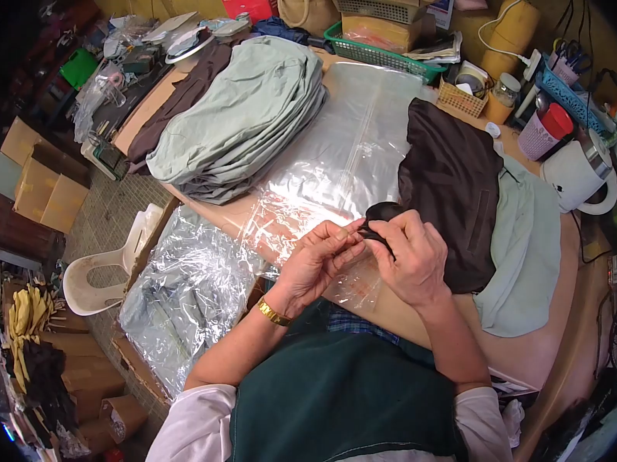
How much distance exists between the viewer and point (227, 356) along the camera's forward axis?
0.277 metres

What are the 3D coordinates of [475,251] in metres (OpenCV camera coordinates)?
(0.298, 0.035, 0.346)

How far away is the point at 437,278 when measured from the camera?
0.834 ft

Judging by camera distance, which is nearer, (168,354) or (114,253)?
(168,354)

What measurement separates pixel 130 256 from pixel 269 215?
927mm

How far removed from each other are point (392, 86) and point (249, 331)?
23.14 inches

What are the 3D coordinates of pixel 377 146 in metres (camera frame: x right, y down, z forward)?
(0.134, -0.166, 0.428)

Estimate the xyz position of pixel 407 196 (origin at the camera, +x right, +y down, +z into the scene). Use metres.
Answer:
(0.157, -0.055, 0.351)

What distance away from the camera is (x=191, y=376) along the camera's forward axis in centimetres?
27.8

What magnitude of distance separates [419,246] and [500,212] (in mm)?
297

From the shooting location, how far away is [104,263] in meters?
0.772

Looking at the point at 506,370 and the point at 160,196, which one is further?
the point at 160,196

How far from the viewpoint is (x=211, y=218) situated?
0.464m

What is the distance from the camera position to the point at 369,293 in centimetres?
36.1

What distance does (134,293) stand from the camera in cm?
52.7

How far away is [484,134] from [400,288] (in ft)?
1.344

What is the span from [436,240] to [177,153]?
47.0 centimetres

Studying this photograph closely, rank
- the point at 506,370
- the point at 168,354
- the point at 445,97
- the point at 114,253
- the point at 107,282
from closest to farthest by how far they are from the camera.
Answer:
the point at 506,370, the point at 445,97, the point at 168,354, the point at 114,253, the point at 107,282

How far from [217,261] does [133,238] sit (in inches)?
29.10

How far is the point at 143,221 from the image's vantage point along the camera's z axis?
0.928 metres

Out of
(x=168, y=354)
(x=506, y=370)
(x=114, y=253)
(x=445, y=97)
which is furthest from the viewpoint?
(x=114, y=253)

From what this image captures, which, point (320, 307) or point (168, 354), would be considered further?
point (168, 354)

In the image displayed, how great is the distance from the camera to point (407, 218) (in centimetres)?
24.8
